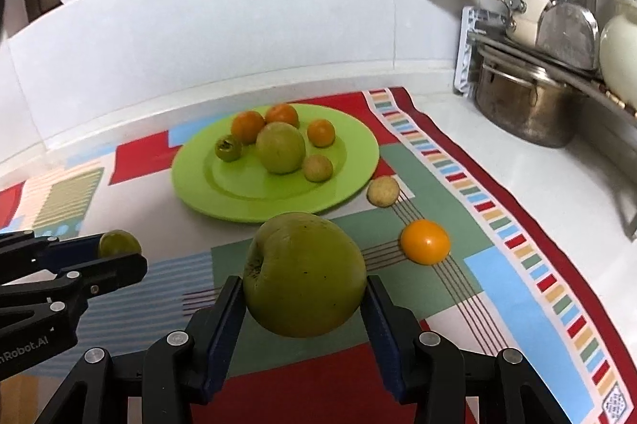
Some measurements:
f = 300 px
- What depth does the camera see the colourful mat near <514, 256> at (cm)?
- ~19.9 centimeters
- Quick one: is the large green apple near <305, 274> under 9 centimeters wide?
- yep
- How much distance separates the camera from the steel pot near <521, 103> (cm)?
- ~31.4 centimeters
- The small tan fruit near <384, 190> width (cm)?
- ~3.0 centimeters
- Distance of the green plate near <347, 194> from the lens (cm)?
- ~24.2 centimeters
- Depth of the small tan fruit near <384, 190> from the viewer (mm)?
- ~245 millimeters
